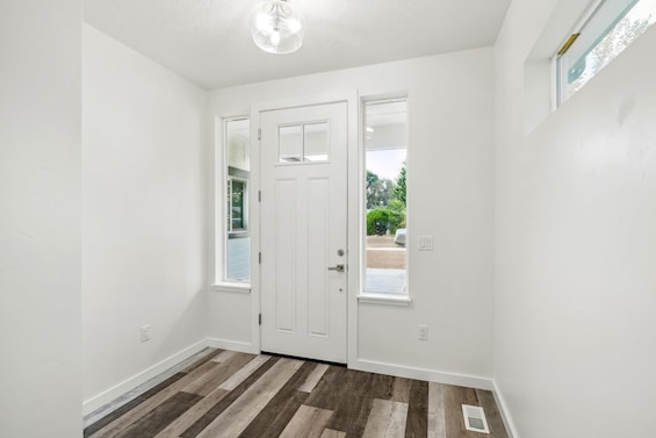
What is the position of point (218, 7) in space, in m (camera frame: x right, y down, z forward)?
(-0.66, -1.28, 1.92)

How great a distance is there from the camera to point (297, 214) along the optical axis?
9.34 ft

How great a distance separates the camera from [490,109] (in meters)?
2.34

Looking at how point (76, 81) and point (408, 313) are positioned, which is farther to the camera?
point (408, 313)

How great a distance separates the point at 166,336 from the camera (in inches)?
105

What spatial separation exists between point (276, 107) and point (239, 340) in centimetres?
225

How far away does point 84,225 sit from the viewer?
6.76 feet

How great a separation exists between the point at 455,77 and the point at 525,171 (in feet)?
3.86

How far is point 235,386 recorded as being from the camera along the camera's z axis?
2374 millimetres

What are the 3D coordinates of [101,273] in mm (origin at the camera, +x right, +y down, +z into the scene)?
(-1559, 377, 2171)

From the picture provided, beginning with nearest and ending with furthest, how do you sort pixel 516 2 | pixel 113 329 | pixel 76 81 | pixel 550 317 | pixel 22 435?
pixel 22 435
pixel 76 81
pixel 550 317
pixel 516 2
pixel 113 329

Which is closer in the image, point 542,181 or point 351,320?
point 542,181

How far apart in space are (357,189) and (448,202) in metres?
0.74

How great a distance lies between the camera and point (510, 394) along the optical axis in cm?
182

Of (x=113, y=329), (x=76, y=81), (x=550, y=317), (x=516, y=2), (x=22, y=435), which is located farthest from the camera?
(x=113, y=329)

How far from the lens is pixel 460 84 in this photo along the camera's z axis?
2.41 meters

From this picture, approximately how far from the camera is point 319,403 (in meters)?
2.13

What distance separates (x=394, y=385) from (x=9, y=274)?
235 cm

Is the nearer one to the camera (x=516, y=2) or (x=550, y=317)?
(x=550, y=317)

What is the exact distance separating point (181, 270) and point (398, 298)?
1.94 m

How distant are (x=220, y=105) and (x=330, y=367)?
2682mm

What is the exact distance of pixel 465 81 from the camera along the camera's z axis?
240 centimetres

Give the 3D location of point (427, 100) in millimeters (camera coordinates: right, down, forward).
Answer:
(799, -944, 2494)
